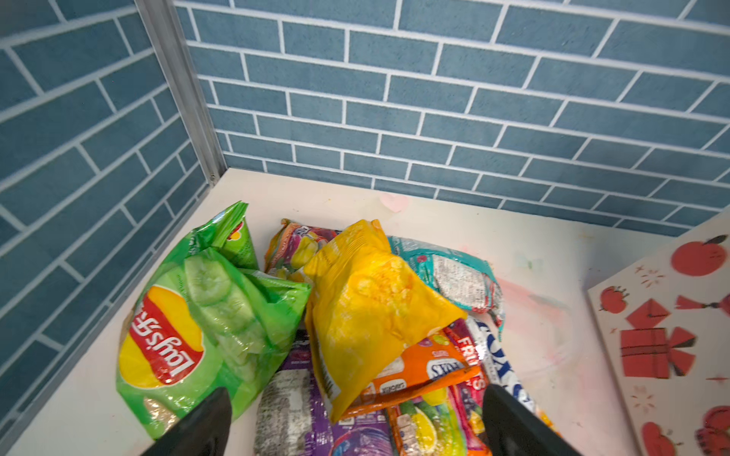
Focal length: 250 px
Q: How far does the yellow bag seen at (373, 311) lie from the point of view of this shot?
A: 174 millimetres.
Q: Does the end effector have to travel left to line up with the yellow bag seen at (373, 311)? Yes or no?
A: No.
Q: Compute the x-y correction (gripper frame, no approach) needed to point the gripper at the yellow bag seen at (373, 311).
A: Right 14 millimetres / down 25 millimetres.
